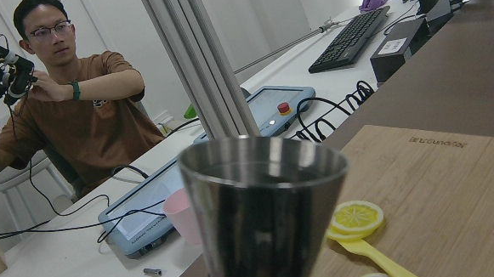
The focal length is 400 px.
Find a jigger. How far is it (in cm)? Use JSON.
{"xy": [264, 193], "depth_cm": 8.3}
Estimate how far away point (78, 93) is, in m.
1.239
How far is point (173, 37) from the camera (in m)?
0.469
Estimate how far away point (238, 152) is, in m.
0.124
